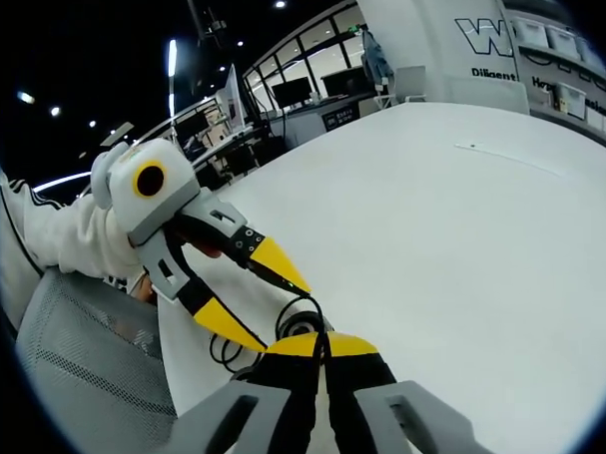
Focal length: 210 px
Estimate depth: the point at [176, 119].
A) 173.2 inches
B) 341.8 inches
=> A
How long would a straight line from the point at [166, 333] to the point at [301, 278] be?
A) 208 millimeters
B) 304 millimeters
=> A
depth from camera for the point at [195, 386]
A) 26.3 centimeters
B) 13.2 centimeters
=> B
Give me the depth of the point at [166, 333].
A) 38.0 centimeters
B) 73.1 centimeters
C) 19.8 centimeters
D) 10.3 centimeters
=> C
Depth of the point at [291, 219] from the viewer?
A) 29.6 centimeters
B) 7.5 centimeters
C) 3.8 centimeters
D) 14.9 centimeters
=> A
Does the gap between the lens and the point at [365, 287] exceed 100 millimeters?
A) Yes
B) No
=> A
